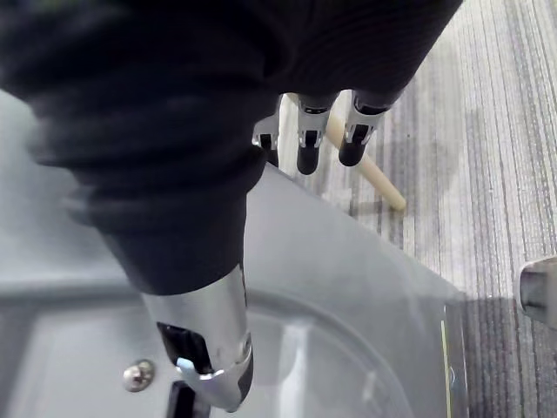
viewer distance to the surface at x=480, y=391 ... 34.3 centimeters
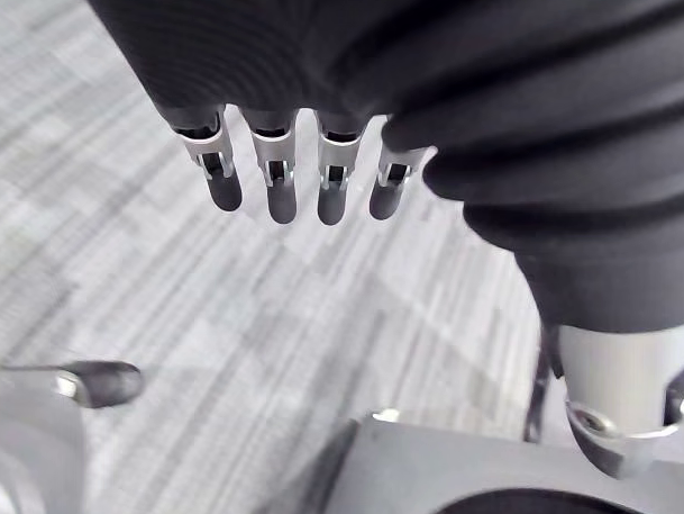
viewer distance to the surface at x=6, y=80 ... 60.3 centimeters
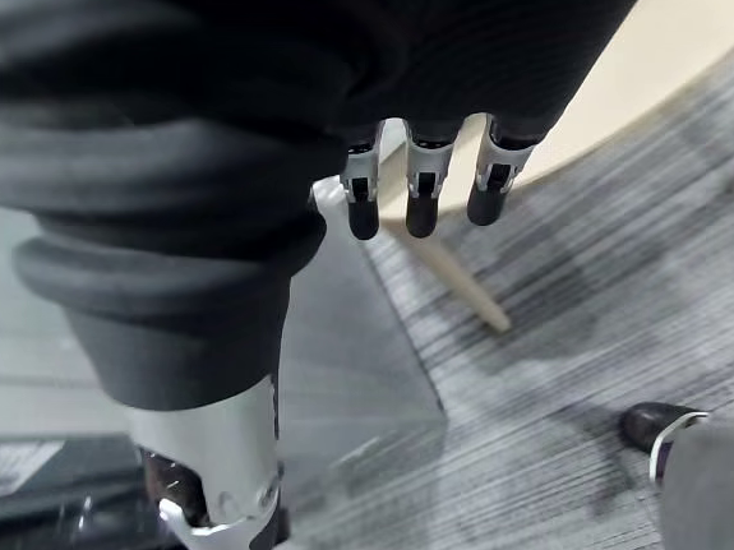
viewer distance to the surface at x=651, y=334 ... 51.6 centimeters
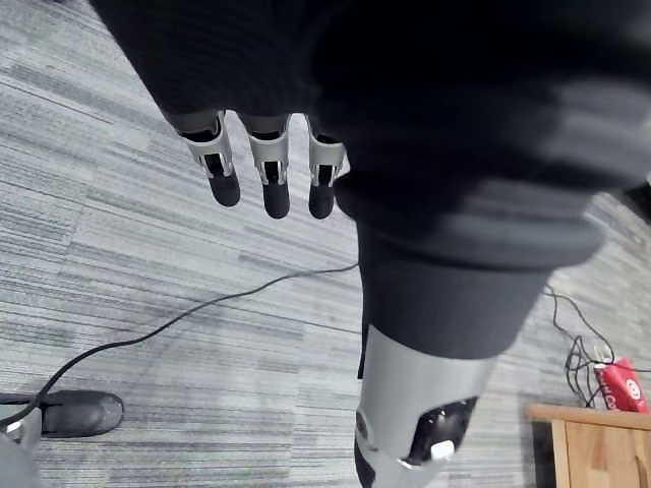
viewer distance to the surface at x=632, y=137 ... 4.7 centimeters
